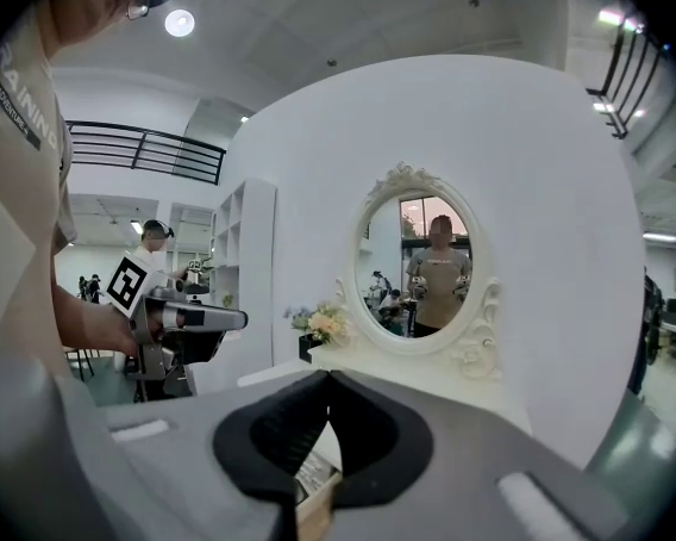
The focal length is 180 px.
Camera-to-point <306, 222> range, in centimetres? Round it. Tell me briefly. 109 centimeters or so.
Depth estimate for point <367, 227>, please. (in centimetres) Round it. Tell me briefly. Around 81 centimeters.
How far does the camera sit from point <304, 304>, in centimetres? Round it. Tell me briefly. 104 centimeters, roughly.
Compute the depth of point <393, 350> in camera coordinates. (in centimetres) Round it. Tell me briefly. Around 66 centimeters.
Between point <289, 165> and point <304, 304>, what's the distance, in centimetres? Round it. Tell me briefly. Estimated: 108 centimeters.
